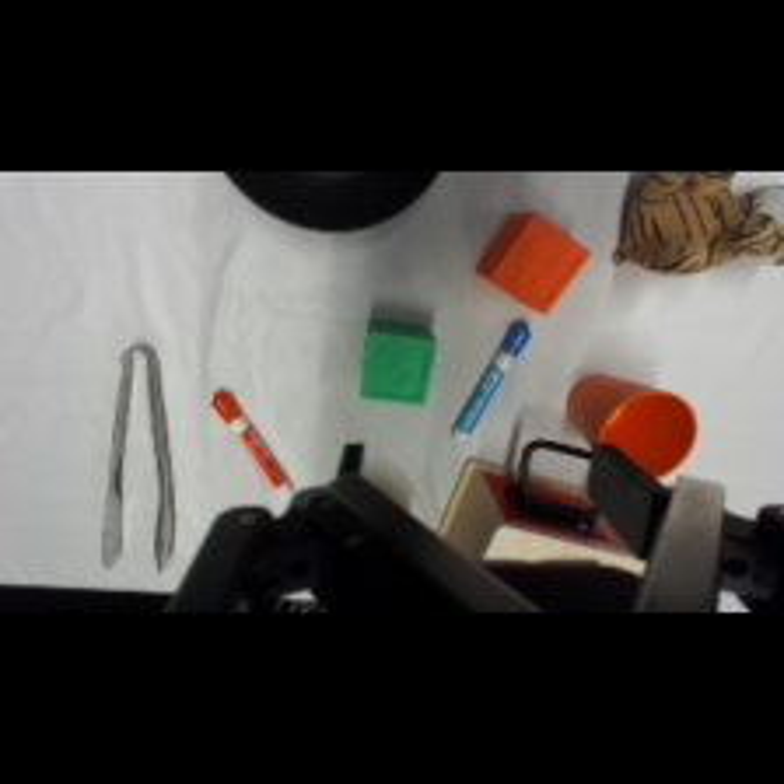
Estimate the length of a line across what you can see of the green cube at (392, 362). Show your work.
Physical span ~ 5.4 cm
Edge pixels: (366, 359), (432, 367)
Span in the image = sqrt((432 - 366)**2 + (367 - 359)**2) = 66 px
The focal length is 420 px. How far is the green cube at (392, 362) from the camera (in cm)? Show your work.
Depth = focal length * physical span / span in the image = 420 * 5.4 / 66 = 34.4 cm
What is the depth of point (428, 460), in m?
0.429
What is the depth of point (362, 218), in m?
0.303
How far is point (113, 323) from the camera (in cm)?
36.8
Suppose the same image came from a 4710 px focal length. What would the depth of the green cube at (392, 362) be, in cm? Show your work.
Depth = focal length * physical span / span in the image = 4710 * 5.4 / 66 = 385.4 cm
